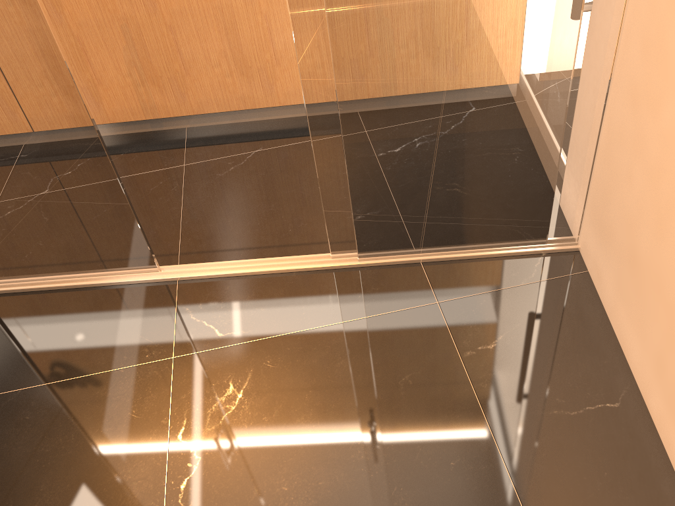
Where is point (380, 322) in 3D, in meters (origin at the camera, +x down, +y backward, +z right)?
(0.26, -2.16, 0.16)

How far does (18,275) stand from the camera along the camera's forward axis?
252 centimetres

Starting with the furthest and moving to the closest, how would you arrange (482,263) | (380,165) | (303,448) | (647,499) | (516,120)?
(482,263) > (380,165) > (516,120) > (303,448) > (647,499)

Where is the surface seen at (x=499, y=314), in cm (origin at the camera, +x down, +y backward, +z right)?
(22, -211, 59)

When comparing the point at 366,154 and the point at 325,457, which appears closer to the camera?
the point at 325,457

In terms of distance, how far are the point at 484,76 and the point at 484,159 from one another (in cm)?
31

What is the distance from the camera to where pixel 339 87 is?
6.15 feet

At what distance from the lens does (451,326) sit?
2100 mm

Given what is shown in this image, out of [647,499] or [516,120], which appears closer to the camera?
[647,499]

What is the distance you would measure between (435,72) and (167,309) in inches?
53.7

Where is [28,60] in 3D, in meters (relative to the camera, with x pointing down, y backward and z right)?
(-0.61, -1.87, -0.99)

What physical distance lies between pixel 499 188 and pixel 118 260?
5.14 ft

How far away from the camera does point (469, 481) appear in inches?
65.8

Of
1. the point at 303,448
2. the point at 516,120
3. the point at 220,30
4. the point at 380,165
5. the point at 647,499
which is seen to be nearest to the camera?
the point at 647,499

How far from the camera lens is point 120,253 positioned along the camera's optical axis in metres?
2.42

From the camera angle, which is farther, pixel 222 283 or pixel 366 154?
pixel 222 283

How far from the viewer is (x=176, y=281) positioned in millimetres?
2460

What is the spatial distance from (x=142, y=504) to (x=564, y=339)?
1.45m

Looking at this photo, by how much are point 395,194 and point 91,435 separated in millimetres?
1335

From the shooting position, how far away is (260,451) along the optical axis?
1822mm

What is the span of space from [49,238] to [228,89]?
1331 mm

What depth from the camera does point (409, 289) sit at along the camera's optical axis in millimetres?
2260

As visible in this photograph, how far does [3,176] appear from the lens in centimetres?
217
